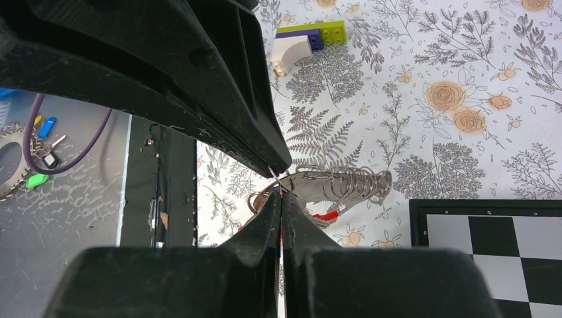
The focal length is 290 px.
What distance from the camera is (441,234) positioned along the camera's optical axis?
0.887 feet

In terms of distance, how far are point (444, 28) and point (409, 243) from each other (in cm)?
27.7

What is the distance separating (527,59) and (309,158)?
0.271 m

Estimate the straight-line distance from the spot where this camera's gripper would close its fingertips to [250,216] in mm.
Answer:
219

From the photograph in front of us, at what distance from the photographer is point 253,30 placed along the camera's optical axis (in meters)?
0.141

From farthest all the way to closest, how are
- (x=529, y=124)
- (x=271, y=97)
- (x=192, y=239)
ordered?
1. (x=192, y=239)
2. (x=529, y=124)
3. (x=271, y=97)

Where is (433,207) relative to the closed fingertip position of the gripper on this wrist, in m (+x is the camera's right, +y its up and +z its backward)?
(0.148, -0.027, -0.131)

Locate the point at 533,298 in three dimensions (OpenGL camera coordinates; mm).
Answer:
(206, -112, -234)

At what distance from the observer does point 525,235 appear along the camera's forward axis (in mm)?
250

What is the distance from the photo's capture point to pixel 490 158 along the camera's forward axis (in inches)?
11.75

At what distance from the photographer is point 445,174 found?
30.6cm

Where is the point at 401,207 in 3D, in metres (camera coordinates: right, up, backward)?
(0.128, -0.049, -0.308)

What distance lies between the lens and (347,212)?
32.4 cm

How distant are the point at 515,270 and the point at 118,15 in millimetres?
323

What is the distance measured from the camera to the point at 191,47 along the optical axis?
0.087 meters

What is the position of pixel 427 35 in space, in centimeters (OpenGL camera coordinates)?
(18.6, 16.5, -36.9)

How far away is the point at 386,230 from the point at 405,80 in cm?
18.7

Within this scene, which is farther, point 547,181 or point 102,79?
point 547,181

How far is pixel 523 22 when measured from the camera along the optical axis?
33.6 centimetres

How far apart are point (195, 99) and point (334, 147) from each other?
0.267 m

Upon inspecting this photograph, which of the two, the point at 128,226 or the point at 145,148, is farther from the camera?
the point at 145,148

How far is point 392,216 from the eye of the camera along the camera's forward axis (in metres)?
0.308

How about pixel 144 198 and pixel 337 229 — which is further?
pixel 144 198

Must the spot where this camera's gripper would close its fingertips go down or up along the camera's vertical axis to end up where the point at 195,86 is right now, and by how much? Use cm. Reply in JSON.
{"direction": "up", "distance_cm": 4.5}

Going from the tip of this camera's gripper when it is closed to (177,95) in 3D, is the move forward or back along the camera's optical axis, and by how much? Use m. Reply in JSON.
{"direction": "back", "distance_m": 0.045}

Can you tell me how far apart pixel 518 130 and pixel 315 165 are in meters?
0.219

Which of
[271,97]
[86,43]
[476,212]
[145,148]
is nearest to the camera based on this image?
[86,43]
